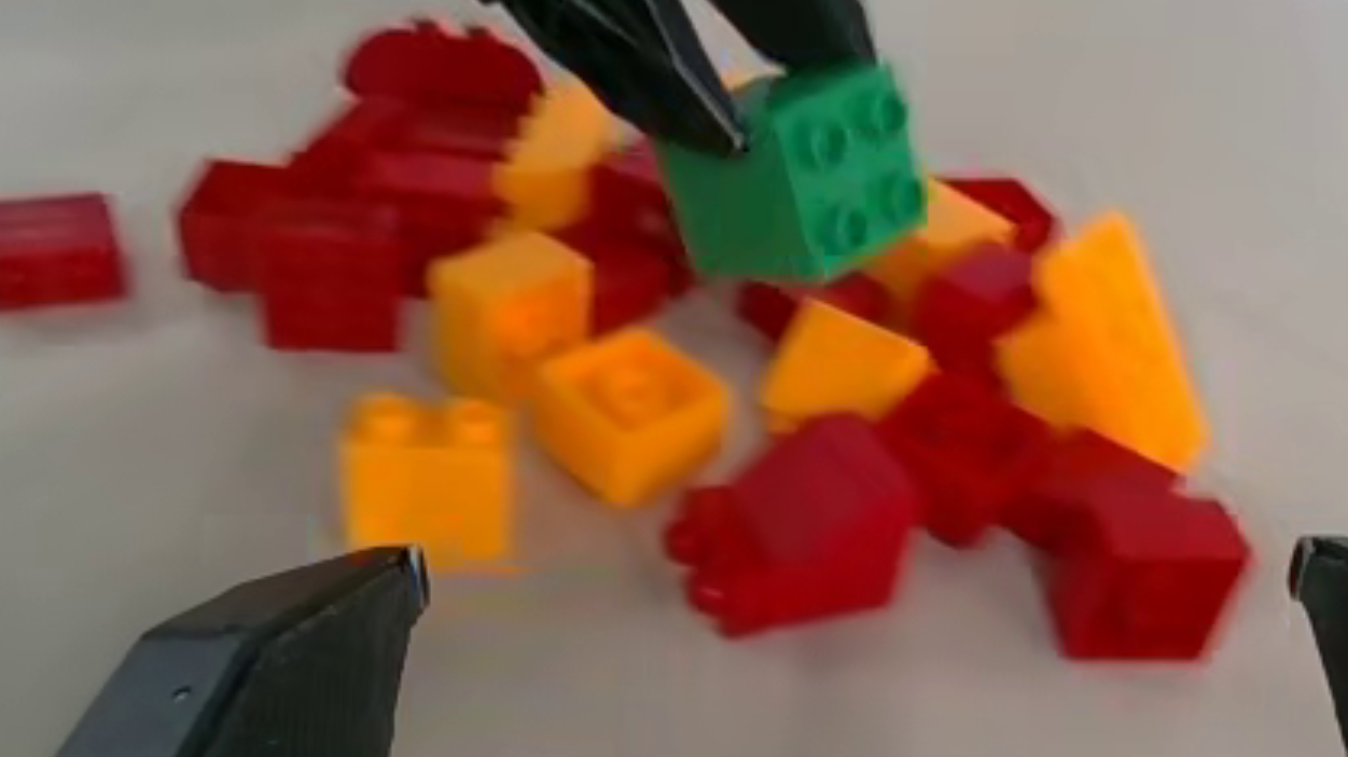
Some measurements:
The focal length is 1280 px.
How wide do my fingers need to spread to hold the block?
5.0 cm
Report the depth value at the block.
23.8 cm
